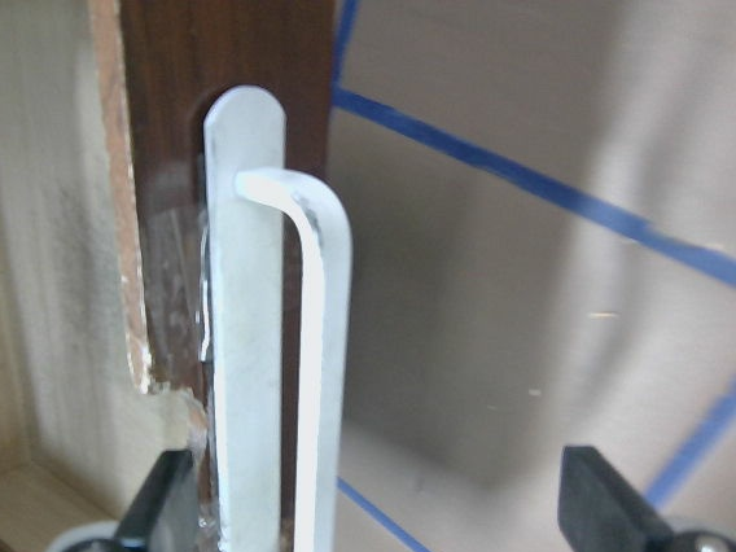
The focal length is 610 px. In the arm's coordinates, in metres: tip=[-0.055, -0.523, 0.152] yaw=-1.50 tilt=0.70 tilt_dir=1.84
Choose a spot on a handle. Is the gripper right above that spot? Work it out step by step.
Handle: at (250, 187)
Going straight down, the gripper lands at: (584, 303)
Offset right in the picture ~ -0.036 m
Offset up in the picture ~ 0.068 m
Picture right, in the arm's axes = (cos(yaw), sin(yaw)) = (cos(-1.50), sin(-1.50)) = (0.071, -0.997)
Picture up, in the arm's axes = (-sin(yaw), cos(yaw)) = (0.997, 0.071)
Move = offset right * picture right + offset up * picture up = -0.036 * (0.071, -0.997) + 0.068 * (0.997, 0.071) = (0.065, 0.041) m
New position = tip + move = (-0.055, -0.523) + (0.065, 0.041) = (0.010, -0.482) m
Distance to move = sqrt(0.065**2 + 0.041**2) = 0.077 m
Lined up (within 0.02 m)? 0.077 >= 0.02, so no
